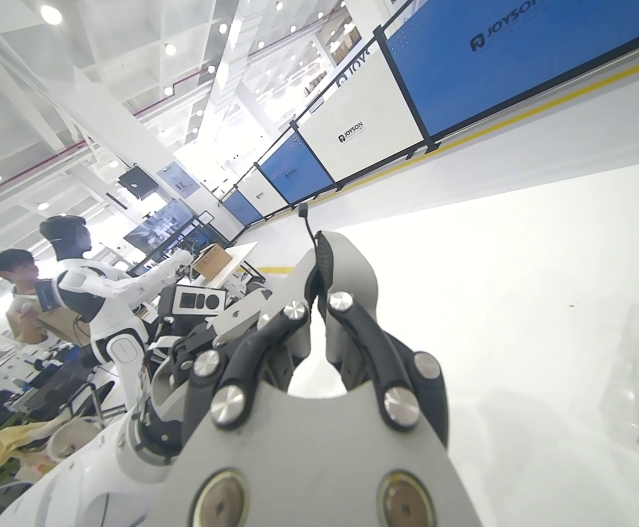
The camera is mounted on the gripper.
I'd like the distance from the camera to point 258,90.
493.7cm from the camera.
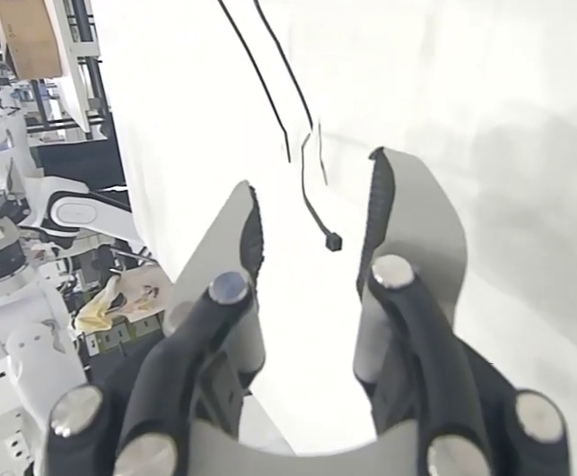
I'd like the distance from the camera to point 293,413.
32.7cm from the camera.
